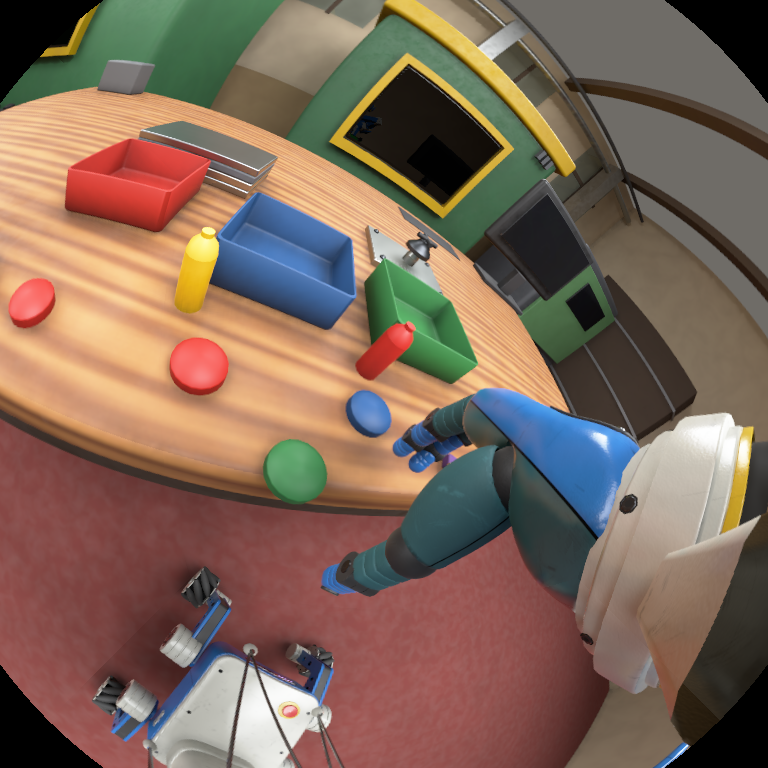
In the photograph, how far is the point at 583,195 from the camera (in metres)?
2.433

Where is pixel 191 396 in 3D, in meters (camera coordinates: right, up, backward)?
(-0.127, -0.008, -0.160)

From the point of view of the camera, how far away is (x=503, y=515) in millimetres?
72

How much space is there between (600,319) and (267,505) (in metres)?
3.296

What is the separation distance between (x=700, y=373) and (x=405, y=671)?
380.5 centimetres

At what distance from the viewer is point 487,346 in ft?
1.968

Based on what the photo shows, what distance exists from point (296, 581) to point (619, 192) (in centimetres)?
495.5

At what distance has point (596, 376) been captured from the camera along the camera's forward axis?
8.379 feet

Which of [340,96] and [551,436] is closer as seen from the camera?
[551,436]

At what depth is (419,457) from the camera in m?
0.200

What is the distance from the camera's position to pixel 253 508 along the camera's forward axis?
0.810 m

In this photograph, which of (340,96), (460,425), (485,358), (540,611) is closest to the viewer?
(460,425)

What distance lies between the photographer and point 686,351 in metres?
1.960

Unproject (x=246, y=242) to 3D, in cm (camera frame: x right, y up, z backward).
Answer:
(-15.8, 16.2, -27.5)

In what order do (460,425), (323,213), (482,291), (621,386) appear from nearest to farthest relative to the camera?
(460,425)
(323,213)
(482,291)
(621,386)

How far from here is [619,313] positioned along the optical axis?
7.968 feet

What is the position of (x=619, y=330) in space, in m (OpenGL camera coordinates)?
(2.630, 0.598, -2.405)

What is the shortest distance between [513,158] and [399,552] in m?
2.190

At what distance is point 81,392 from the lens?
0.343 feet

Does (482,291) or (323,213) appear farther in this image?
(482,291)

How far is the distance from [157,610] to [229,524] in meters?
0.379

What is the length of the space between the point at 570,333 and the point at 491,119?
7.200 feet

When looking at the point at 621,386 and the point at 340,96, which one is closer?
the point at 340,96
